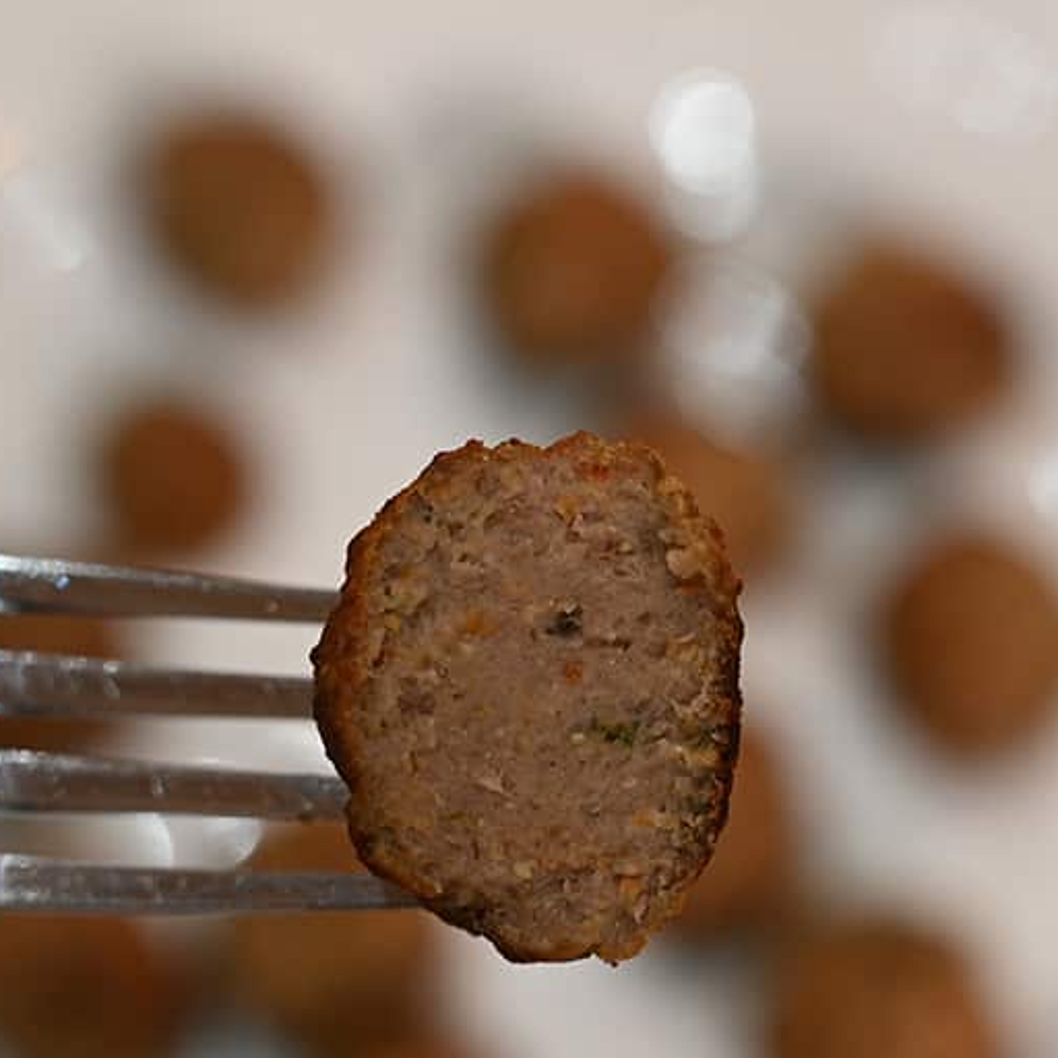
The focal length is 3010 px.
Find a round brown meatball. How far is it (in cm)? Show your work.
Pixel: (536, 693)
Edge pixels: (530, 445), (546, 961)
Apparent size = sqrt((546 - 530)^2 + (961 - 445)^2) = 516 px
Real size: about 3.4 cm
Distance = focal length * real size / apparent size = 3010 * 3.4 / 516 = 19.8 cm
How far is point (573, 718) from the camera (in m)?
0.199
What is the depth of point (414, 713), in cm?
19.8
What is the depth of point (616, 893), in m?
0.199
